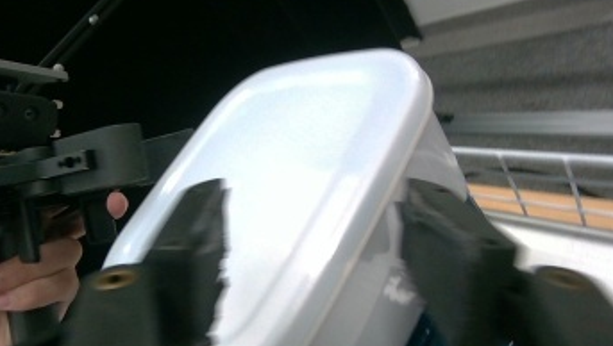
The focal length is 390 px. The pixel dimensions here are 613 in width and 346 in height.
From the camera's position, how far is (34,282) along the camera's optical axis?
20.8cm

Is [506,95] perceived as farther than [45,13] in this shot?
Yes

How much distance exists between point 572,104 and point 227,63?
1.083m

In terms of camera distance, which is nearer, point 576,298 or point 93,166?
point 576,298

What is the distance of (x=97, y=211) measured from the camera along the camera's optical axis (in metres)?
0.204

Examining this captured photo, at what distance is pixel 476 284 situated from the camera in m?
0.074

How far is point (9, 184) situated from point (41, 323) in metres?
0.115

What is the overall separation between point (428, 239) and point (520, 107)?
1438mm

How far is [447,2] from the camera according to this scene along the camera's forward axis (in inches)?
66.95

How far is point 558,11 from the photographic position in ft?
4.893

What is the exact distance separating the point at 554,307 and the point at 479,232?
0.019 metres

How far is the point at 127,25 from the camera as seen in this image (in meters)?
1.054

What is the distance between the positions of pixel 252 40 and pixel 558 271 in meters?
1.356

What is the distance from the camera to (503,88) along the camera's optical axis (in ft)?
4.659

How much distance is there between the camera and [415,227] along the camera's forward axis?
0.304ft

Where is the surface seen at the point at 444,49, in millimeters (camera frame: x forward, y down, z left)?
(1728, -533, -588)

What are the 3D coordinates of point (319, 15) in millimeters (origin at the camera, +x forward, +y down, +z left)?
(1399, -559, -42)

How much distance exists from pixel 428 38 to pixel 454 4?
0.184m

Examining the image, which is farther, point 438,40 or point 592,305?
point 438,40

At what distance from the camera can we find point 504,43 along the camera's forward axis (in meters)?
1.546

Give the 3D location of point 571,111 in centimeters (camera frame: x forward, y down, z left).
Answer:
(121.6, -18.3, -78.9)

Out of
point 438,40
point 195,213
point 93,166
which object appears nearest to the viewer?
point 195,213

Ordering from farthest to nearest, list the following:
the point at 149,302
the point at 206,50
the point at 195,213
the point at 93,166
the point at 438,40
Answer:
the point at 438,40, the point at 206,50, the point at 93,166, the point at 195,213, the point at 149,302
